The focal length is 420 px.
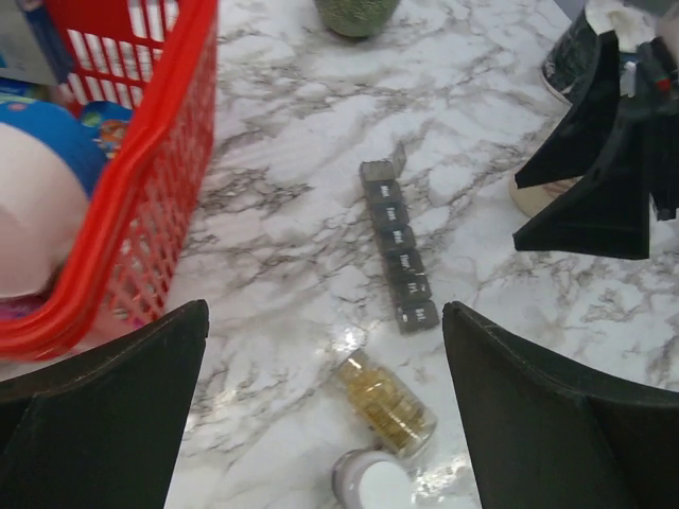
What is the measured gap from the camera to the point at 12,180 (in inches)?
10.07

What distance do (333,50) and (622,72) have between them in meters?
0.390

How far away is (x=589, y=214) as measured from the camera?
0.265m

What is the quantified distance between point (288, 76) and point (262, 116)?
0.246 feet

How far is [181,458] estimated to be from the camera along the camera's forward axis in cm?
34.8

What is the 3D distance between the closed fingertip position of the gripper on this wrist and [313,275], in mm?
287

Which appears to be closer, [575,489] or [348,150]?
[575,489]

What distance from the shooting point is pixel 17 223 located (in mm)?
255

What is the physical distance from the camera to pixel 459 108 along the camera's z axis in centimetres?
56.9

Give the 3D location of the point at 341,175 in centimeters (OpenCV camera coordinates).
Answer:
(-0.2, -9.9, 49.0)

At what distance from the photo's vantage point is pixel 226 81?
20.32 inches

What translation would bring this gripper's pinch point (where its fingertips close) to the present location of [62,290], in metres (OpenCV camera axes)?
(-0.099, -0.007, 0.005)

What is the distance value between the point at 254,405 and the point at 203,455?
57mm

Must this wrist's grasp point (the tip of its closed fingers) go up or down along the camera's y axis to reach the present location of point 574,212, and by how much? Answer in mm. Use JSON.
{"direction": "up", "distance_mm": 49}

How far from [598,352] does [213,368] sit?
411 mm

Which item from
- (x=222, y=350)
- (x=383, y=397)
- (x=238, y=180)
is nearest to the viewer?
(x=383, y=397)

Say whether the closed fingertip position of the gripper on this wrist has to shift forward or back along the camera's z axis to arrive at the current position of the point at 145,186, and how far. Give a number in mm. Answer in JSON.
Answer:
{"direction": "forward", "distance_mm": 50}

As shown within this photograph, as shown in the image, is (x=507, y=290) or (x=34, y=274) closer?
(x=34, y=274)

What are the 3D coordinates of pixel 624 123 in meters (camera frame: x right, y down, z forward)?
(0.153, -0.074, 0.222)

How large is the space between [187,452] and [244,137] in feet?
1.107

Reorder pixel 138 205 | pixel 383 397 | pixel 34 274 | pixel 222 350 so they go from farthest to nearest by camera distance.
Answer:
pixel 222 350 → pixel 383 397 → pixel 34 274 → pixel 138 205

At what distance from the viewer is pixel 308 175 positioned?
482 mm

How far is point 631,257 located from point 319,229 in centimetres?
28.8

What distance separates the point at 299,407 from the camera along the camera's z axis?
1.250 feet

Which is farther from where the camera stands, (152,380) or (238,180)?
(238,180)

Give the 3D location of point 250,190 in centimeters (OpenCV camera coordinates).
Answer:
(-10.2, -7.7, 46.1)

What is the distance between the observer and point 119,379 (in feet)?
0.303
